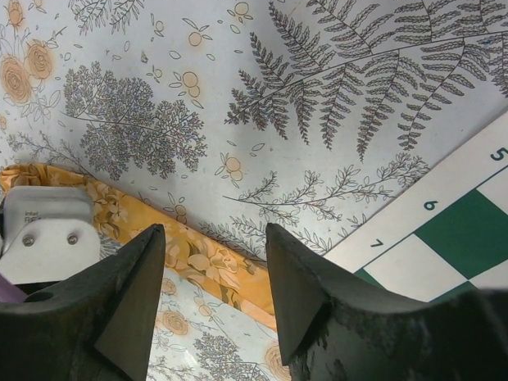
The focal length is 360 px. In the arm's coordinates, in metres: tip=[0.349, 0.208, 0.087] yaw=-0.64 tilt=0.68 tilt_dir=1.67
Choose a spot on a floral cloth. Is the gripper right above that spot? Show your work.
Floral cloth: pixel (231, 276)
Where the gripper would land: (280, 172)
Error right in the picture ~ -0.030 m
Error up in the picture ~ -0.082 m
Picture right, in the arm's axes = (cos(yaw), sin(yaw)) = (cos(-0.64), sin(-0.64)) = (0.802, -0.597)
Picture up, in the arm's axes = (-sin(yaw), cos(yaw)) = (0.597, 0.802)
Move = error right * picture right + error up * picture up = -0.030 * (0.802, -0.597) + (-0.082) * (0.597, 0.802) = (-0.073, -0.048) m
Target = tip + move = (0.349, 0.208) + (-0.073, -0.048) = (0.276, 0.160) m
Length of the move = sqrt((-0.073)**2 + (-0.048)**2) = 0.087 m
Lined up (within 0.02 m)? 0.087 >= 0.02, so no
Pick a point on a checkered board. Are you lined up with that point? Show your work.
Checkered board: pixel (464, 235)
Where the gripper would land: (280, 172)
Error right in the picture ~ 0.099 m
Error up in the picture ~ -0.017 m
Picture right, in the arm's axes = (cos(yaw), sin(yaw)) = (cos(-0.64), sin(-0.64)) = (0.802, -0.597)
Picture up, in the arm's axes = (-sin(yaw), cos(yaw)) = (0.597, 0.802)
Move = error right * picture right + error up * picture up = 0.099 * (0.802, -0.597) + (-0.017) * (0.597, 0.802) = (0.069, -0.073) m
Target = tip + move = (0.349, 0.208) + (0.069, -0.073) = (0.418, 0.135) m
Length of the move = sqrt(0.069**2 + (-0.073)**2) = 0.100 m
Lined up (within 0.02 m)? 0.100 >= 0.02, so no
